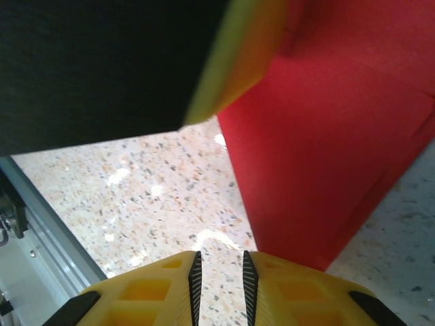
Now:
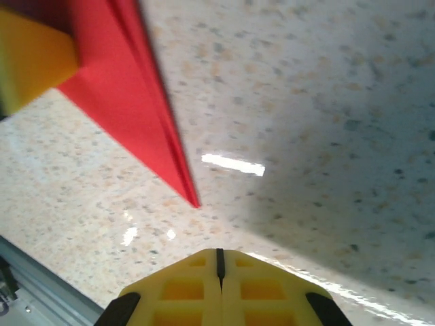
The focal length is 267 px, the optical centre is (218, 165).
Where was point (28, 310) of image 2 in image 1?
[32, 254]
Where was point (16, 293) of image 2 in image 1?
[24, 232]
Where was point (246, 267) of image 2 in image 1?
on the gripper
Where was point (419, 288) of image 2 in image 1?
out of view
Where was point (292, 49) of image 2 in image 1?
out of view
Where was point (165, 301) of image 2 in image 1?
on the gripper
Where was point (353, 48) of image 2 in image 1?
out of view
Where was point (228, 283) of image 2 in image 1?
on the gripper
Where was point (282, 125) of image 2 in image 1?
out of view
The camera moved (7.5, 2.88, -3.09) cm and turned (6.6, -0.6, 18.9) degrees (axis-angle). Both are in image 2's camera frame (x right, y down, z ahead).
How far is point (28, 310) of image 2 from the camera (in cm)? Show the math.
Match in image 1: (32, 254)
Lens distortion: small
Corrected for the turn = (32, 254) rotated by (-6.6, 0.6, -18.9) degrees = (71, 348)
Disparity in x = 71 − 28 = 43 px
Pixels from centre = 71 − 218 = -147 px
Depth = (focal length × move right − pixels from centre × move ahead) / disparity = (267 × 7.5 − (-147) × (-3.09)) / 43 = (2002.5 − 454.23) / 43 = 1548.27 / 43 = 36.0 cm
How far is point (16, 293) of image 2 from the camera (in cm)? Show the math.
Match in image 1: (24, 232)
Lens distortion: small
Corrected for the turn = (24, 232) rotated by (-6.6, 0.6, -18.9) degrees = (57, 327)
Disparity in x = 57 − 16 = 41 px
Pixels from centre = 57 − 218 = -161 px
Depth = (focal length × move right − pixels from centre × move ahead) / disparity = (267 × 7.5 − (-161) × (-3.09)) / 41 = (2002.5 − 497.49) / 41 = 1505.01 / 41 = 36.7 cm
